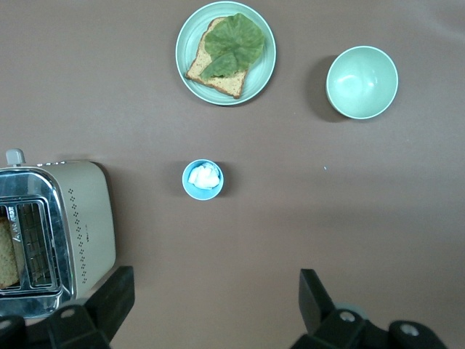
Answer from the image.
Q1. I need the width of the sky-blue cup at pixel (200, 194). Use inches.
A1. 3.2 inches

